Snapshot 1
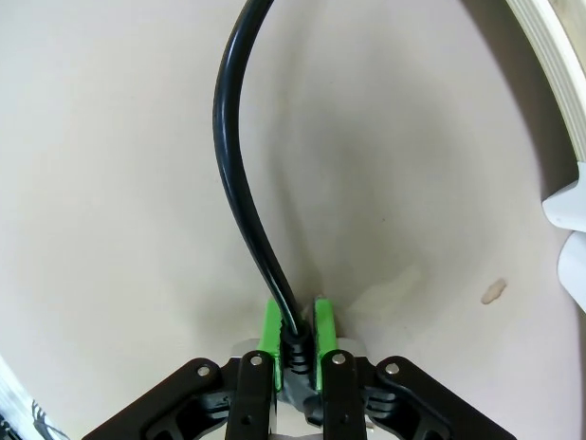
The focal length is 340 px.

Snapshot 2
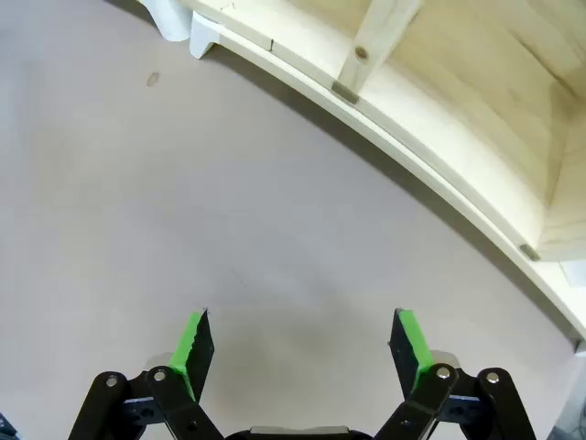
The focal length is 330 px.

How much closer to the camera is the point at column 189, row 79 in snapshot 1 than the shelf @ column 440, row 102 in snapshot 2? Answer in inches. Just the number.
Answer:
3.1
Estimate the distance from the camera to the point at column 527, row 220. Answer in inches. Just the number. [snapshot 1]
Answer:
5.6
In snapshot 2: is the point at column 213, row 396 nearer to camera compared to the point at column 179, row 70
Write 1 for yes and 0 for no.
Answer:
1
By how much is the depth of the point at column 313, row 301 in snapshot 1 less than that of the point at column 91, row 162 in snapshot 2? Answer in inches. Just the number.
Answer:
3.3
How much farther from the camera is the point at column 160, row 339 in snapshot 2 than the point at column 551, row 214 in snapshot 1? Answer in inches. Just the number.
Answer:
3.9
